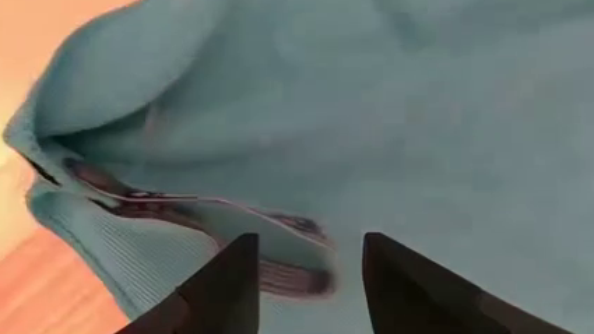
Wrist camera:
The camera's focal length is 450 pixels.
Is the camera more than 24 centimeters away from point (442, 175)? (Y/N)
N
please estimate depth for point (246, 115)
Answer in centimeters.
15.0 centimeters
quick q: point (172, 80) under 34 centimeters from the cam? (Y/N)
Y
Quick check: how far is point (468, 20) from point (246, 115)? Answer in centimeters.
8.0 centimeters
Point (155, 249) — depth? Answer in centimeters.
14.9 centimeters
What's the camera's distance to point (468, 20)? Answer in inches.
6.1 inches
